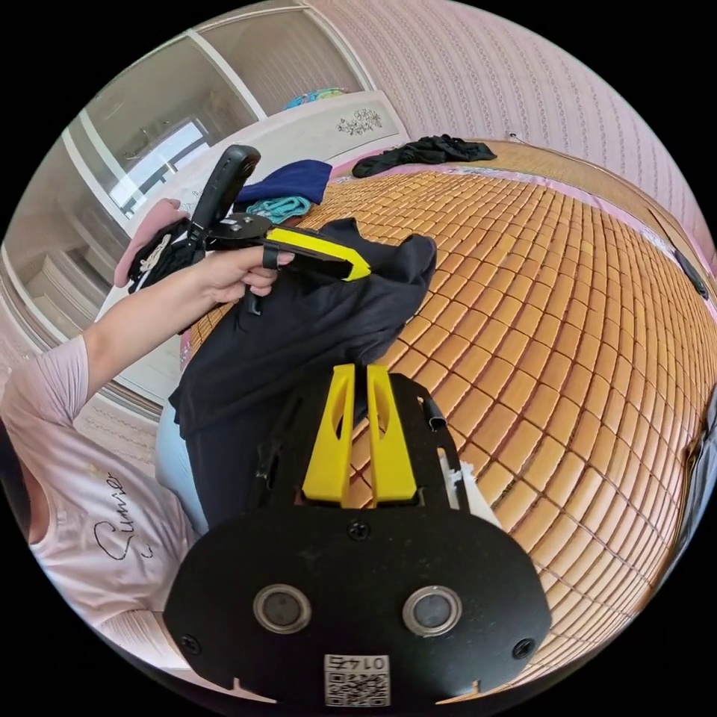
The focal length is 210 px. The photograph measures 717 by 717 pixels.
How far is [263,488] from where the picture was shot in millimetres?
58

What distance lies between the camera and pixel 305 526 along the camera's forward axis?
0.044 metres

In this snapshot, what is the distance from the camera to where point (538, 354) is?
0.517 ft

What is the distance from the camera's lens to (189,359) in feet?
1.457

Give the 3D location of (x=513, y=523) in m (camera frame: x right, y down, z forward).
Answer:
(0.118, 0.119, 0.104)

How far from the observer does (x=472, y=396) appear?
0.170 meters

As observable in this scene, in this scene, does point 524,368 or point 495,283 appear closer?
point 524,368

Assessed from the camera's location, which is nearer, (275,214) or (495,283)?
(495,283)

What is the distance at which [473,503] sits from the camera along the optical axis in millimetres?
53

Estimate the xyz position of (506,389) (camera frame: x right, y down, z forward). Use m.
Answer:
(0.133, 0.022, 0.158)

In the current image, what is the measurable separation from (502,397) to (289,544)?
0.187 m

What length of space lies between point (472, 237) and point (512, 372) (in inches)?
9.39

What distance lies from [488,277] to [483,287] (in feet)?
0.066

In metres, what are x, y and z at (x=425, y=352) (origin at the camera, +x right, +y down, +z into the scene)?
(0.071, -0.013, 0.211)

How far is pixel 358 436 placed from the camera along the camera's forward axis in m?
0.188

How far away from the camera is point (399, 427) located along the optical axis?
0.258 feet

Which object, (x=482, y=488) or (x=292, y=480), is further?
(x=482, y=488)

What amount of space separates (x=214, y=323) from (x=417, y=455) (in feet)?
1.852

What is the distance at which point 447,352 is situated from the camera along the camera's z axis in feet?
0.659

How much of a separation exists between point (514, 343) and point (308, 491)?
0.710ft

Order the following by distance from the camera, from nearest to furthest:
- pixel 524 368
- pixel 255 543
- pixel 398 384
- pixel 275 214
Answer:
pixel 255 543
pixel 398 384
pixel 524 368
pixel 275 214

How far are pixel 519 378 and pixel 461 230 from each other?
0.272m

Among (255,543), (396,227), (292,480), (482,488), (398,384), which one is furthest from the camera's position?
(396,227)
